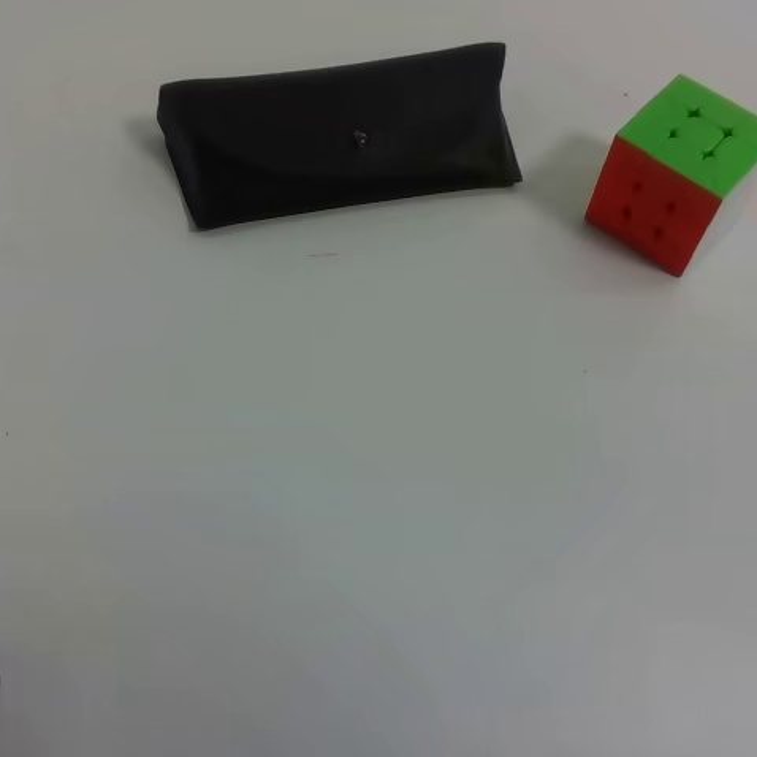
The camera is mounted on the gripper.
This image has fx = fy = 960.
**Question:** What gripper opening do I need for the cube?
**Answer:** It's about 56 mm across.

**Question:** How far into the scene is the cube, counting from the camera?
**Answer:** It's 406 mm away.

